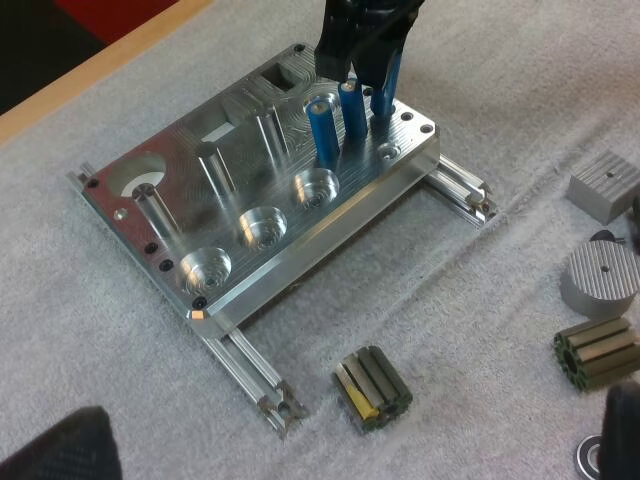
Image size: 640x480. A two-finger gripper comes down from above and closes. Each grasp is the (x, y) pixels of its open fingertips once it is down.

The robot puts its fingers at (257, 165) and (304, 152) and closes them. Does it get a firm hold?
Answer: No

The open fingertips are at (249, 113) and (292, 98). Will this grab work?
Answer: No

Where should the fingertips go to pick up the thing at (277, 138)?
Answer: [[251, 146], [296, 131]]

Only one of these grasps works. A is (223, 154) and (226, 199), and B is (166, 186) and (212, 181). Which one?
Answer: A

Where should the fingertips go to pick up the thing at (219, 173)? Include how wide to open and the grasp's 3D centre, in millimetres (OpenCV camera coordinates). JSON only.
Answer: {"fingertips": [[196, 188], [242, 167]], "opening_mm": 37, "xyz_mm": [-84, -55, 456]}

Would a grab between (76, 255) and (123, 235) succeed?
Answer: No

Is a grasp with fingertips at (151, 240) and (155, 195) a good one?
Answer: Yes

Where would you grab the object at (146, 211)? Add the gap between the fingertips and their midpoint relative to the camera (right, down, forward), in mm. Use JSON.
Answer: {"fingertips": [[135, 232], [183, 203]], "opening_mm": 39, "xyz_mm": [-124, -24, 438]}

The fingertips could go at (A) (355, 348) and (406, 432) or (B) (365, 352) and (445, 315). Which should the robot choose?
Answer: A

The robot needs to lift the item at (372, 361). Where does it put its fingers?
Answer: [[332, 416], [409, 370]]

